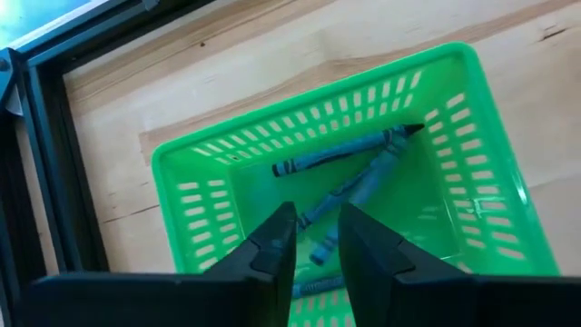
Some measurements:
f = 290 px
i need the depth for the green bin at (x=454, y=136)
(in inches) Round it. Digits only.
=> 6
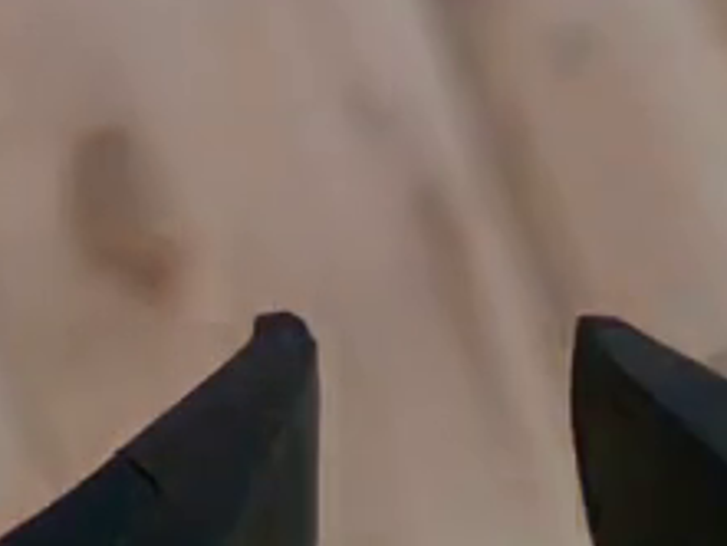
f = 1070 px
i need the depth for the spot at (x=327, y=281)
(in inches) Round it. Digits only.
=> 8
